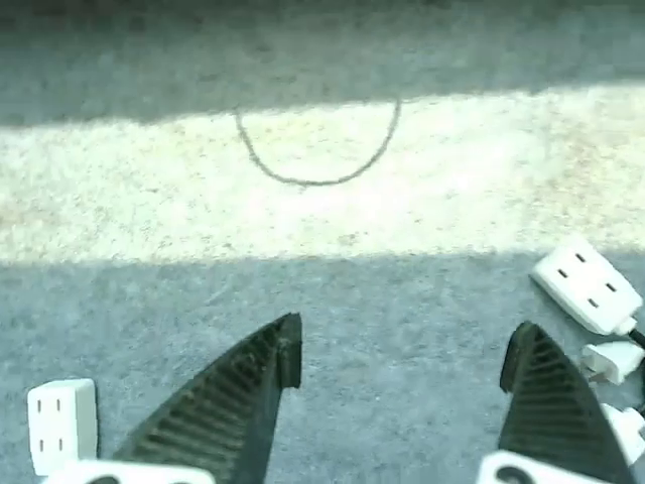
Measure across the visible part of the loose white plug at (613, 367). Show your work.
Actual size: about 2.1 cm
Edges: (613, 342), (613, 383)
Size in pixels = 383 - 342 = 41 px
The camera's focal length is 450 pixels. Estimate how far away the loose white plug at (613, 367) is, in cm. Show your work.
Depth = focal length * actual size / size in pixels = 450 * 2.1 / 41 = 23.0 cm
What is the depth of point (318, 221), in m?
0.256
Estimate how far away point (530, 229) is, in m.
0.249
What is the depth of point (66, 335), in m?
0.267
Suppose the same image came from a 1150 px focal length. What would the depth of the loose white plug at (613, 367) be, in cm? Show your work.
Depth = focal length * actual size / size in pixels = 1150 * 2.1 / 41 = 58.9 cm
